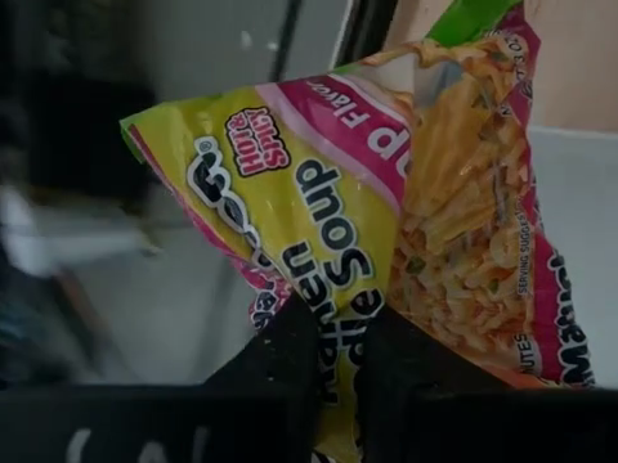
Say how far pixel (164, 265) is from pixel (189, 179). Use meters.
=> 2.43
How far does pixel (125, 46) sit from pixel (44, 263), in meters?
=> 1.26
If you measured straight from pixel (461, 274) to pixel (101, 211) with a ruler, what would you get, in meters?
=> 2.58
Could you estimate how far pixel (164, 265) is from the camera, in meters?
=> 2.39
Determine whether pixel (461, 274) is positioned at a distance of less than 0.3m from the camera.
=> yes
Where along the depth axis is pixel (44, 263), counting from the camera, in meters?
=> 2.25
